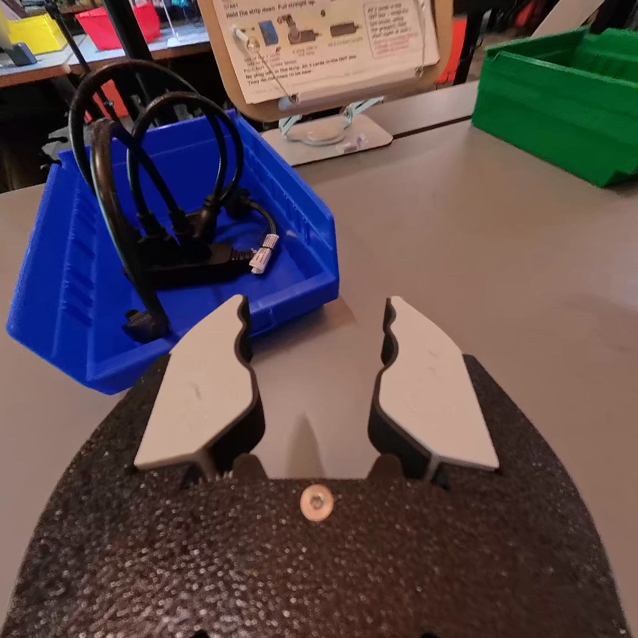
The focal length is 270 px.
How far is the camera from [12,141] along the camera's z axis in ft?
4.50

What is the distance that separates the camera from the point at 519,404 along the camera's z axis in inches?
8.13

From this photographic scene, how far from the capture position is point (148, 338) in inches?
9.43

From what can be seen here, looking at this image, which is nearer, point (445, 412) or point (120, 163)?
point (445, 412)

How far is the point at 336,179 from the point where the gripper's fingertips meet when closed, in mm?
355

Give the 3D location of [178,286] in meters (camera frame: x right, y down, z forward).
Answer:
(-0.162, -0.037, 0.308)

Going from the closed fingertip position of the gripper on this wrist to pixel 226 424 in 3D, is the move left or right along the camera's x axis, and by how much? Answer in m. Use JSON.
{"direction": "left", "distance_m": 0.022}

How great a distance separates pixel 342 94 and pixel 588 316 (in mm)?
388

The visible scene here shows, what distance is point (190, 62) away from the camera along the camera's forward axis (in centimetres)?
127.4

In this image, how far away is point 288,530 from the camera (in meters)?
0.04

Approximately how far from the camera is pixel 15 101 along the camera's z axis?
44.80 inches

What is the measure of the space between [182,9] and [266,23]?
172.3 cm

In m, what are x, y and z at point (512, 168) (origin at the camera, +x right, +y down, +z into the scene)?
(0.292, -0.227, 0.404)

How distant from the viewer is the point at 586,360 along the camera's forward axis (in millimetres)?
223

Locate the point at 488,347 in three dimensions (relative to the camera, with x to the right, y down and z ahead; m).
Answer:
(0.150, 0.025, 0.236)

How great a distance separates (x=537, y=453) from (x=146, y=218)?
316 millimetres

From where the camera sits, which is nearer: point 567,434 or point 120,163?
point 567,434

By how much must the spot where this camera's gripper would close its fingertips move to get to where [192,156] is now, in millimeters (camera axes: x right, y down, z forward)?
(-168, -207, 215)

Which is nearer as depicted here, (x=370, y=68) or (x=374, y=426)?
(x=374, y=426)

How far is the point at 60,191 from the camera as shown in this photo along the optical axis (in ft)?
0.88

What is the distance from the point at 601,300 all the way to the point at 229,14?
505 mm

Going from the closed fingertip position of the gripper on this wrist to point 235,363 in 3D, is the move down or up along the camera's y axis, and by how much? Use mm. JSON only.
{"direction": "down", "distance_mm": 25}

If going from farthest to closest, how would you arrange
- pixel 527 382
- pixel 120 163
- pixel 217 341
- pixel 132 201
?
pixel 132 201, pixel 120 163, pixel 527 382, pixel 217 341

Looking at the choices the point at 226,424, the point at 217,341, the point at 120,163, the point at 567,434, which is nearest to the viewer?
the point at 226,424

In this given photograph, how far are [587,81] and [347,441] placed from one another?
504 millimetres

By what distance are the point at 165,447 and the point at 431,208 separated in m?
0.40

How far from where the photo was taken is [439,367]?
84 mm
